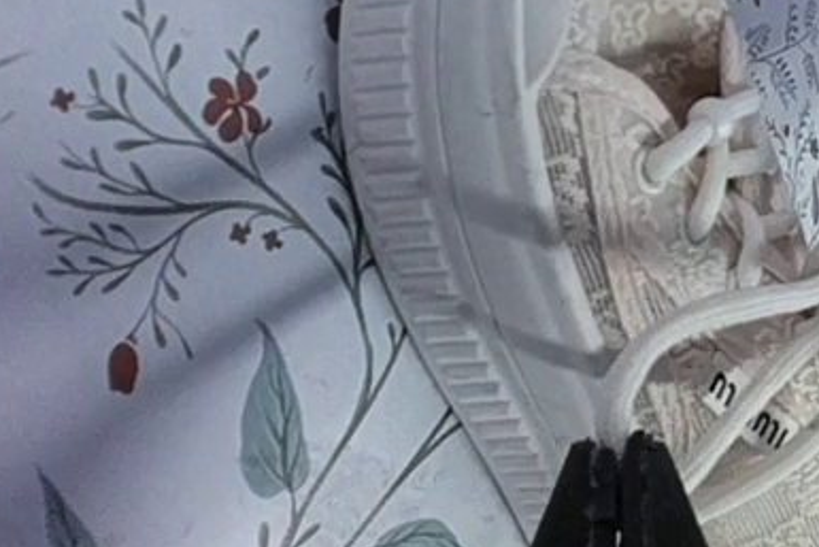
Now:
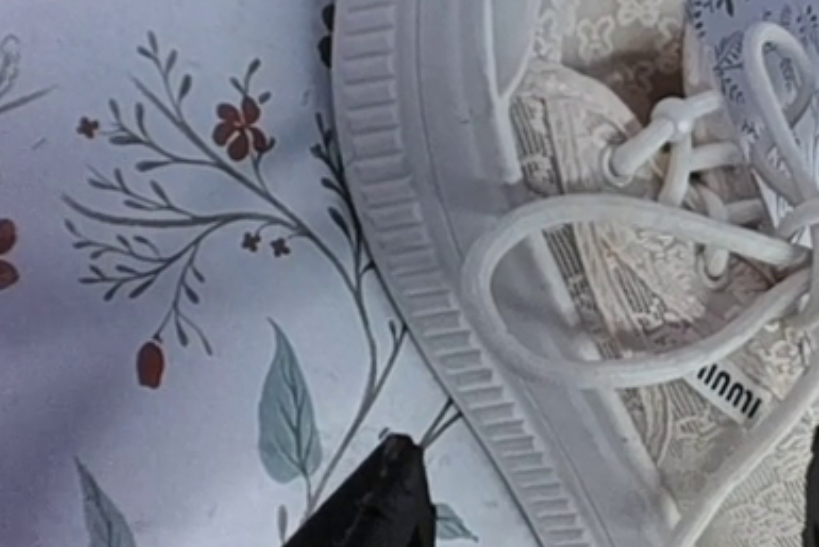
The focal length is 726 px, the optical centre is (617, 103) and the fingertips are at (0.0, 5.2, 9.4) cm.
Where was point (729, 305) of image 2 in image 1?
[760, 327]
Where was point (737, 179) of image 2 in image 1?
[772, 188]
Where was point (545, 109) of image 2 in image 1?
[577, 105]
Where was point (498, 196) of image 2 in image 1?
[520, 198]
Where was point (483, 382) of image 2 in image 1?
[488, 395]
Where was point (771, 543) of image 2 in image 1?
out of view
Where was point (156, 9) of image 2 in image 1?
out of view
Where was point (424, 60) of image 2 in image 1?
[444, 41]
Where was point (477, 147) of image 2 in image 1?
[499, 143]
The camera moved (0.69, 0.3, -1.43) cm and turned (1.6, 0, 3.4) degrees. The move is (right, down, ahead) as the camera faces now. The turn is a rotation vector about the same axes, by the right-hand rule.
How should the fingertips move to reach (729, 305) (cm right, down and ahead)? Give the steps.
In image 1: (760, 327)
Lens distortion: small
With the camera's turn undone = (760, 327) rotated by (-1.6, 0, -3.4) degrees = (775, 340)
Disparity in x = 775 - 729 = 46 px
Pixels from centre = 775 - 617 = 158 px
Depth = (focal length * move right - pixels from centre * move ahead) / disparity = (726 * 0.69 - 158 * (-1.43)) / 46 = (500.94 - (-225.94)) / 46 = 726.88 / 46 = 15.8 cm
Right of the camera ≈ 2.5 cm
Down from the camera ≈ 4.6 cm
From the fingertips = (right, down, depth) - fingertips = (2.5, 4.6, 15.8) - (0.0, 5.2, 9.4) = (2.5, -0.6, 6.4) cm
Between the fingers? no
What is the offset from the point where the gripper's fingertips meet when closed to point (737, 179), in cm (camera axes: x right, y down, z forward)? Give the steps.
In image 1: (772, 188)
Lens distortion: small
With the camera's turn undone = (772, 188) rotated by (-1.6, 0, -3.4) degrees = (778, 199)
Disparity in x = 778 - 737 = 41 px
Pixels from centre = 778 - 617 = 161 px
Depth = (focal length * move right - pixels from centre * move ahead) / disparity = (726 * 0.69 - 161 * (-1.43)) / 41 = (500.94 - (-230.23)) / 41 = 731.17 / 41 = 17.8 cm
Right of the camera = (x - centre x) * depth / focal length = (737 - 617) * 17.8 / 726 = 2.9 cm
Down from the camera = (y - centre y) * depth / focal length = (179 - 103) * 17.8 / 726 = 1.9 cm
From the fingertips = (right, down, depth) - fingertips = (2.9, 1.9, 17.8) - (0.0, 5.2, 9.4) = (2.9, -3.3, 8.4) cm
Between the fingers? no
